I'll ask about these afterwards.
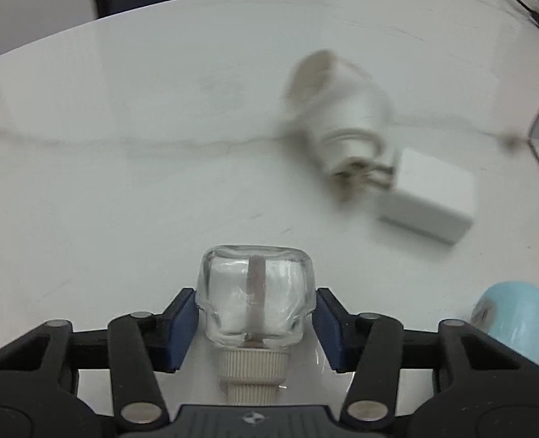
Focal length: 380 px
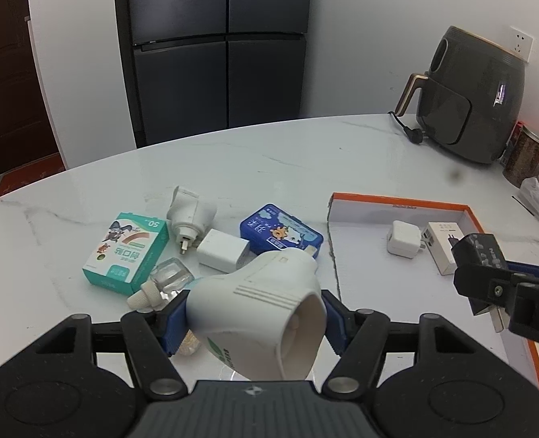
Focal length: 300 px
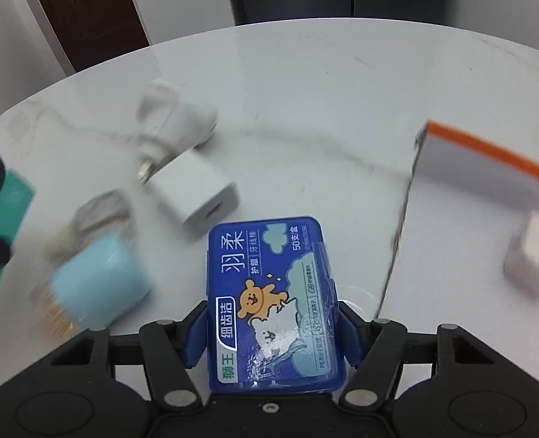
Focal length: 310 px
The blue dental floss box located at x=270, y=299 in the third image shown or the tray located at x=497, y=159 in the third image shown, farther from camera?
the tray

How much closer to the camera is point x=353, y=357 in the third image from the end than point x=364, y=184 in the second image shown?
38.7 centimetres

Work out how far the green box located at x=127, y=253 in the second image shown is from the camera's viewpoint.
about 31.1 centimetres

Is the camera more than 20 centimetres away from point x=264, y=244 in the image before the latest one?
yes

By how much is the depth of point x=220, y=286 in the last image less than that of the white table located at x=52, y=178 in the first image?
8.5 centimetres

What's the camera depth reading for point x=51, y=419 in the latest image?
about 3.9 centimetres

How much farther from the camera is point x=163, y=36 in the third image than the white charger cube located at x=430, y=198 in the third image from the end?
80.7 centimetres

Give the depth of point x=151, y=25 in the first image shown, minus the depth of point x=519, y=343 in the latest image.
19.9 centimetres

